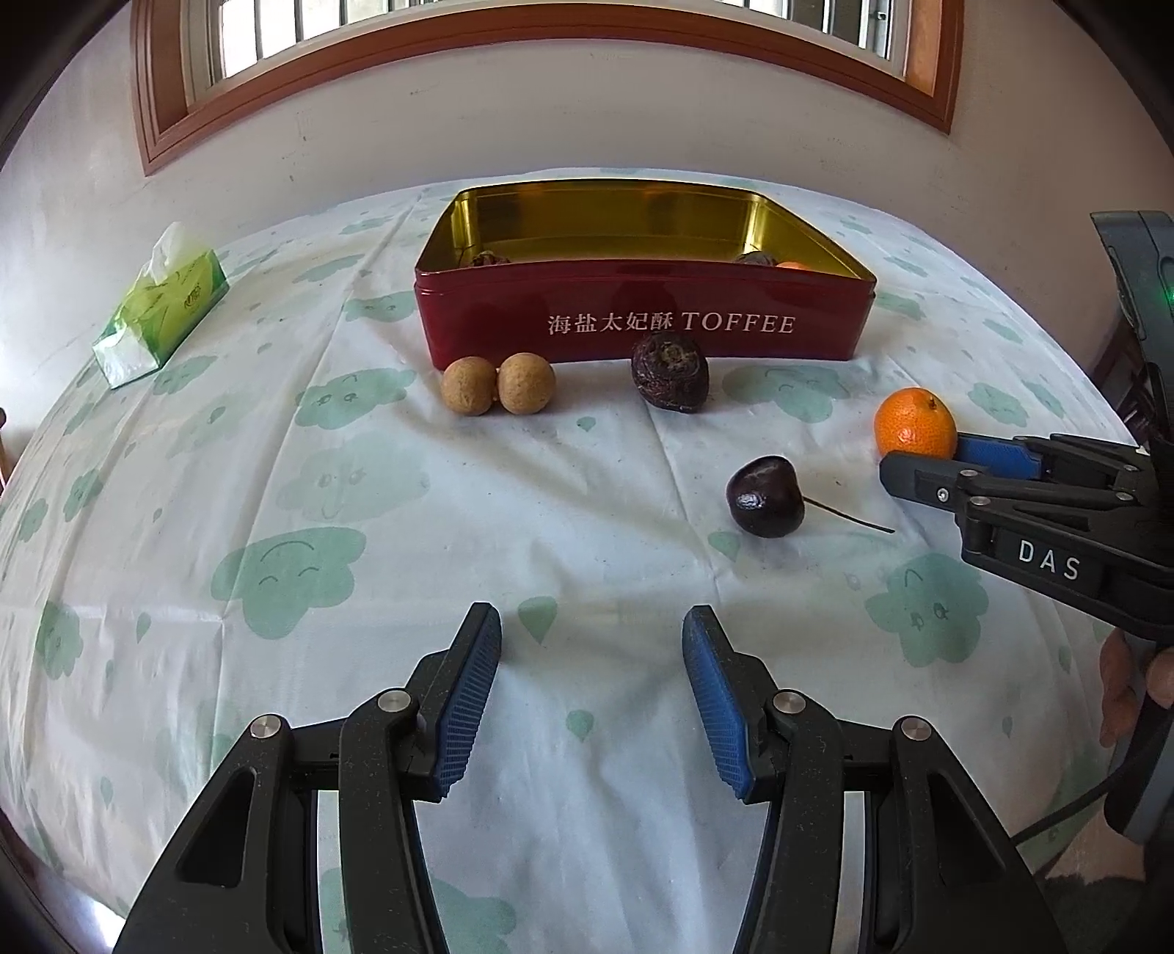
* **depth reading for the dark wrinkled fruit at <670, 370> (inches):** 7
